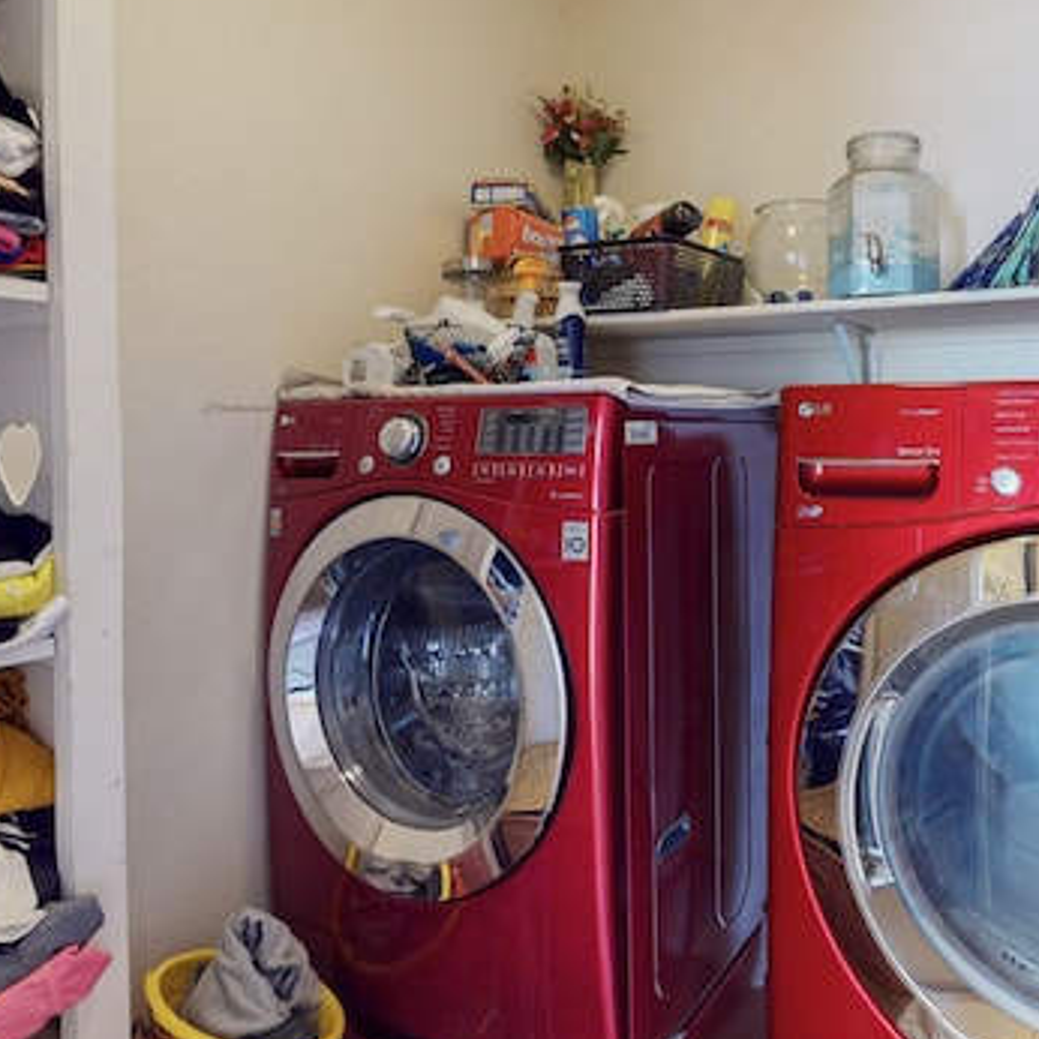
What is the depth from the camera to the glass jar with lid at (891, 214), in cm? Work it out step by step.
Edge pixels: (882, 130), (882, 296)
Actual span parallel to the image plane ≈ 31.7 cm
Span in the image = 296 - 130 = 166 px
Focal length ≈ 890 px
Distance = focal length × actual span / span in the image = 890 × 31.7 / 166 = 170.0 cm
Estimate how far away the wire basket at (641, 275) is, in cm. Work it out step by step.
Edge pixels: (561, 277), (744, 265)
Actual span parallel to the image plane ≈ 37.8 cm
Span in the image = √((744 - 561)² + (277 - 265)²) = 183 px
Distance = focal length × actual span / span in the image = 890 × 37.8 / 183 = 183.8 cm
